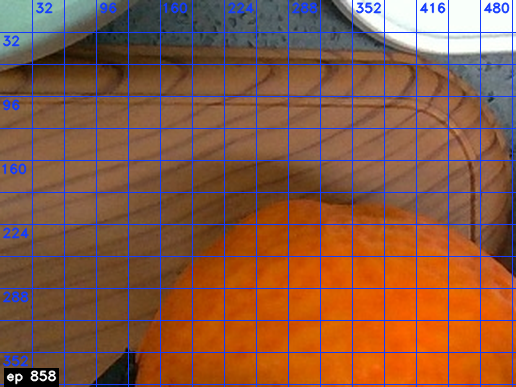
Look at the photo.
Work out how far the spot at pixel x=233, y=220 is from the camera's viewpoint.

Approximately 14.6cm.

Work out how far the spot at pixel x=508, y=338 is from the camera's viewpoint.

Approximately 8.2cm.

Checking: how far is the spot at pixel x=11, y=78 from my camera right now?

Approximately 14.2cm.

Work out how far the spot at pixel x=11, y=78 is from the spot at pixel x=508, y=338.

Approximately 11.2cm.

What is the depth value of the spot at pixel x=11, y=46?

Approximately 9.9cm.

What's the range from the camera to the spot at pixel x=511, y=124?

Approximately 16.7cm.

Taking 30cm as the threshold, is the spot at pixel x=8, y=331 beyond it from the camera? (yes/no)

No.

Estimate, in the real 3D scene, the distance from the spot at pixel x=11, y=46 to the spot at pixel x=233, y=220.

Approximately 6.3cm.

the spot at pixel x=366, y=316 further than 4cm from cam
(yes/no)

Yes.

